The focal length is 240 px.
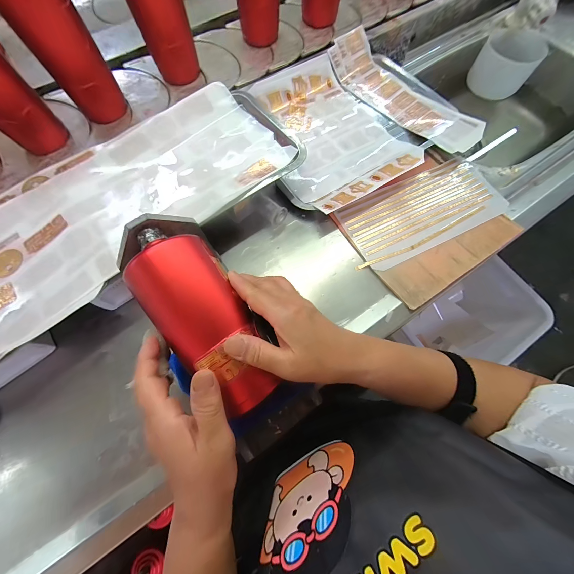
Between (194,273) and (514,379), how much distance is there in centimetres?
33.9

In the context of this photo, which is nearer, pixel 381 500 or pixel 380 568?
pixel 380 568

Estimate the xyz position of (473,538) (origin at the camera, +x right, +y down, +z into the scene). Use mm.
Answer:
(108, 145, 139)

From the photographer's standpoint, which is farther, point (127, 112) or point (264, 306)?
point (127, 112)

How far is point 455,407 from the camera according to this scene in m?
0.230

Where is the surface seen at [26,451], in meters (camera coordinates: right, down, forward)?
(-0.314, 0.198, 0.291)

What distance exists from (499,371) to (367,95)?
52.2 cm

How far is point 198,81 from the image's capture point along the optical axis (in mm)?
464

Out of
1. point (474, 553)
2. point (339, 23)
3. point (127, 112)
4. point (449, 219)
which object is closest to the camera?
point (474, 553)

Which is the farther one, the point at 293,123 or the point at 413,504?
the point at 293,123

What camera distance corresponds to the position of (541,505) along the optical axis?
137 millimetres

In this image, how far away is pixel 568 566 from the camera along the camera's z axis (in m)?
0.114

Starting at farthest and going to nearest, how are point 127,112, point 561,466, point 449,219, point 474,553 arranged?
point 127,112 > point 449,219 > point 561,466 > point 474,553

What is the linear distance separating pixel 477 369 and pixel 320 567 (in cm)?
22.2

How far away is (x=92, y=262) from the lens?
0.299m

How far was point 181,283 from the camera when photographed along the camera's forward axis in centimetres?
21.6

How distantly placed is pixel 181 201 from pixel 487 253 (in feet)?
1.459

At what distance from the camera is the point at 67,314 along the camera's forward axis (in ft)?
0.901

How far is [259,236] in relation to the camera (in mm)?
382

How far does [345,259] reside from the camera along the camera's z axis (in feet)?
1.179

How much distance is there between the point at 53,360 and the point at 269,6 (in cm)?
68.7

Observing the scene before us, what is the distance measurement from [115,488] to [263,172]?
44.7 centimetres

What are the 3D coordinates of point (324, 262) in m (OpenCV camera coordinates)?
(0.057, -0.036, 0.361)
